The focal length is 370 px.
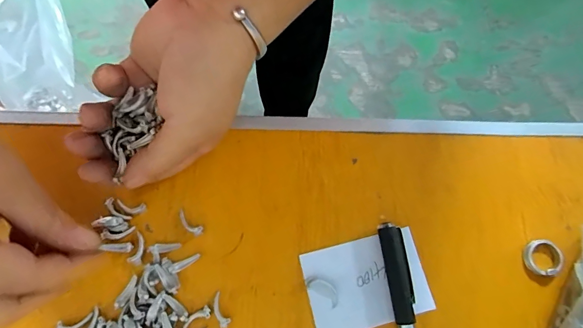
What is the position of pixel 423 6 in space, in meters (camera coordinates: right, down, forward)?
(0.415, -0.496, 1.157)

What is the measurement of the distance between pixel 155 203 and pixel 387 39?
3.325 feet

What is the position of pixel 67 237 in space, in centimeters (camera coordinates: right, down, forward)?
(-11.9, 3.9, 19.6)

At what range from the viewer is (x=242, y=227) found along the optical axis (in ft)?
0.783

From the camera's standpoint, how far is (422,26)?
3.675 ft

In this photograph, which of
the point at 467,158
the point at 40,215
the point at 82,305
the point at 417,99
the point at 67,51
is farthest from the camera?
the point at 417,99

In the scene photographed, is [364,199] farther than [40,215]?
Yes

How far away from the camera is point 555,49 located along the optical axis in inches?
42.55

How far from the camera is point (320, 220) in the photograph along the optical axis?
9.42 inches

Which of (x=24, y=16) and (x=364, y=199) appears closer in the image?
(x=364, y=199)

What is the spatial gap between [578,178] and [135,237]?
289mm

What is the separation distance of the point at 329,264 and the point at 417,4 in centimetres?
114.4

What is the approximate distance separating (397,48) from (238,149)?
37.78 inches

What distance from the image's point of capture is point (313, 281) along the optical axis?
227 mm

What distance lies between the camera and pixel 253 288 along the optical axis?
0.748 ft

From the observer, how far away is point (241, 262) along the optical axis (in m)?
0.232

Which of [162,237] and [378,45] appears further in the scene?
[378,45]

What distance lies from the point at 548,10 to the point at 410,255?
126.8cm

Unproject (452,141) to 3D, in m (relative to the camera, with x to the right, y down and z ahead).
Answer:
(0.109, -0.015, 0.251)

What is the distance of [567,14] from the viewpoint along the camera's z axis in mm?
1109

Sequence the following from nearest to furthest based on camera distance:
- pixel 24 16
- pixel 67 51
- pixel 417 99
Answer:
pixel 67 51 < pixel 24 16 < pixel 417 99

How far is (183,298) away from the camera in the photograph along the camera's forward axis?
226 mm

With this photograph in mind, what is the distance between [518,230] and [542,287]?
0.118 ft
